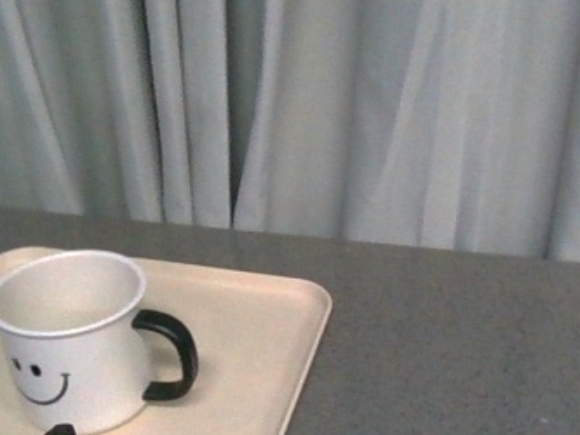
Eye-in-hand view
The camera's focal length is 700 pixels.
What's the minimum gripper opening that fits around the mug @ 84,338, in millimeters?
95 millimeters.
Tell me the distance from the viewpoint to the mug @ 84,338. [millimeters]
394 millimeters.
